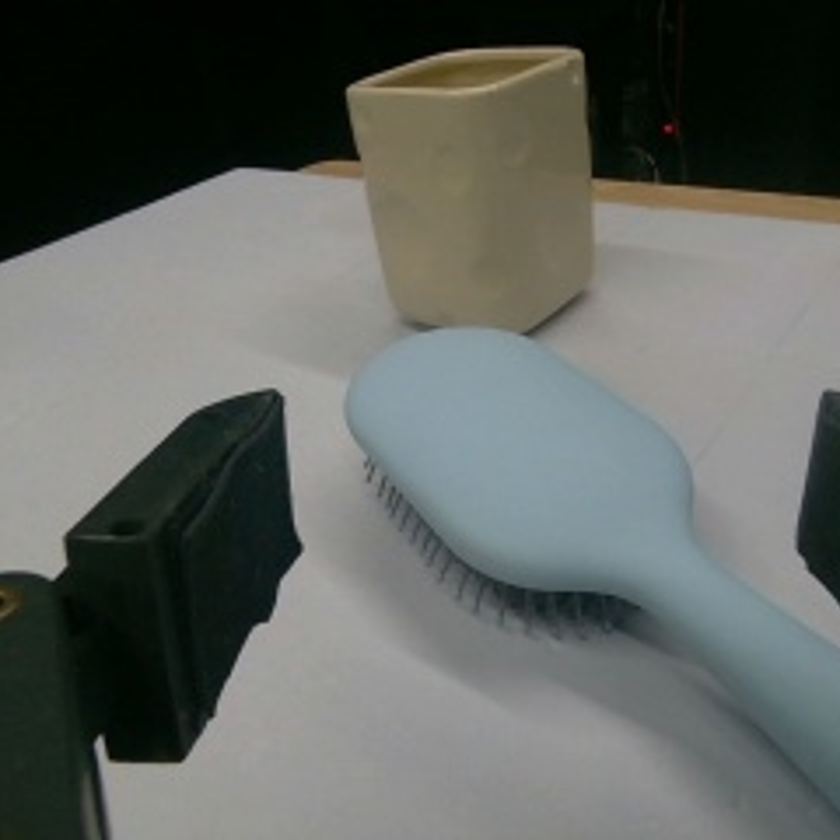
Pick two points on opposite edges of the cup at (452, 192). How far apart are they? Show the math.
Physical size ≈ 9.6 cm
Edge pixels: (367, 198), (591, 184)
Size in the image = √((591 - 367)² + (198 - 184)²) = 224 px
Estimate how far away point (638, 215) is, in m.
0.449
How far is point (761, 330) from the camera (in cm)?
31.8
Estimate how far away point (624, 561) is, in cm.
17.5
